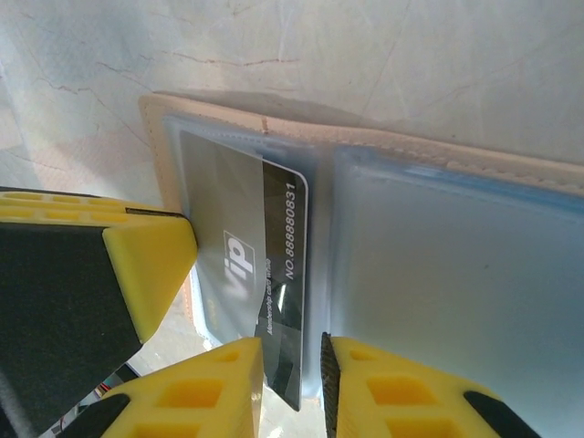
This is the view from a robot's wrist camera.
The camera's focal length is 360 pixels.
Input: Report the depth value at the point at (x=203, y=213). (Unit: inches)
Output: 4.5 inches
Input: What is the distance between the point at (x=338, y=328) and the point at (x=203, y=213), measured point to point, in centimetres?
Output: 5.4 centimetres
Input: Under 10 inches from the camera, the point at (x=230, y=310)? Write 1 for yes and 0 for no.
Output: 1
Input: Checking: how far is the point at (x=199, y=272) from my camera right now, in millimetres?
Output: 132 millimetres
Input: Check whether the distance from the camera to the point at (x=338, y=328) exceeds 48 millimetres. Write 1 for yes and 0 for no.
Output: 1
